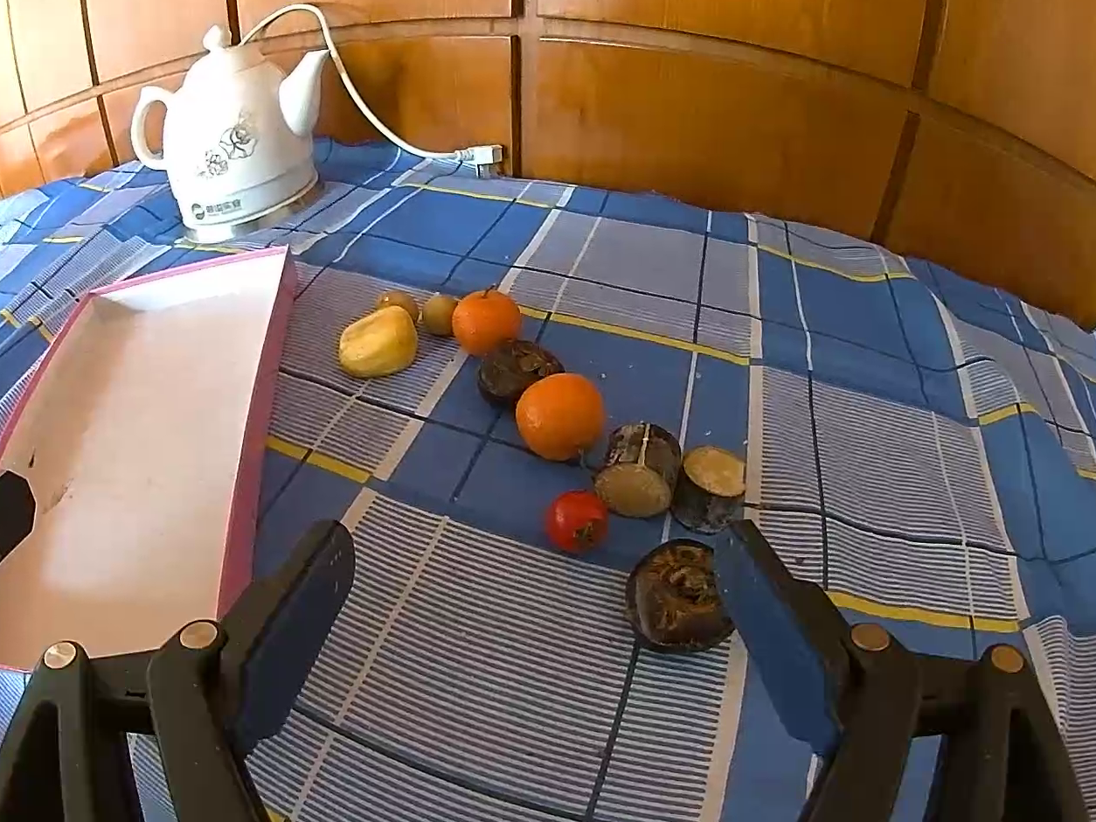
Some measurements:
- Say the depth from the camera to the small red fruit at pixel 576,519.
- 209 millimetres.
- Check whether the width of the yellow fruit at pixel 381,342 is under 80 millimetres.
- Yes.
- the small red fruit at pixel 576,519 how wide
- 25 millimetres.
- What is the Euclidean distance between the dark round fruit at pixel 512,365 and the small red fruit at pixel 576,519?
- 96 millimetres.
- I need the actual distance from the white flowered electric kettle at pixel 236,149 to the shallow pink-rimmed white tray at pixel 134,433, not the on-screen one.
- 266 millimetres.
